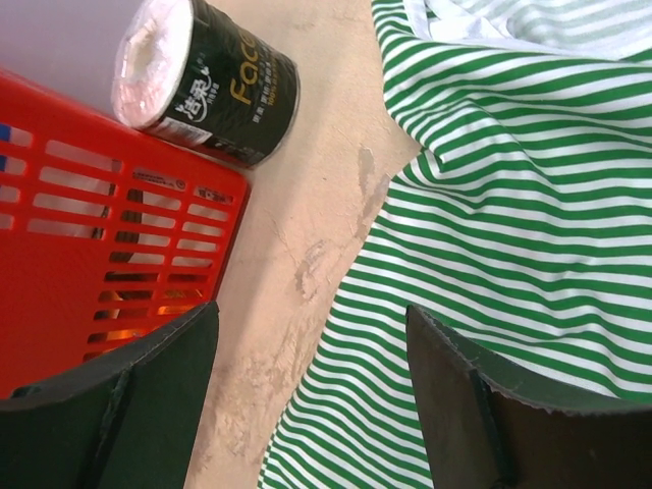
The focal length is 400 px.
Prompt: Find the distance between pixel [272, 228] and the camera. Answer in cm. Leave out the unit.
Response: 32.9

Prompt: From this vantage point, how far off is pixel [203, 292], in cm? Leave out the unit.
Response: 34.8

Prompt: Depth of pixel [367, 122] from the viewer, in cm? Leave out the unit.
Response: 28.1

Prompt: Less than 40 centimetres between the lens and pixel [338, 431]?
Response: yes

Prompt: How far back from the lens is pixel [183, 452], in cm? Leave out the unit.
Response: 11.3

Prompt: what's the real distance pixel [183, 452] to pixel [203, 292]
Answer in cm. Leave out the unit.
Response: 24.6

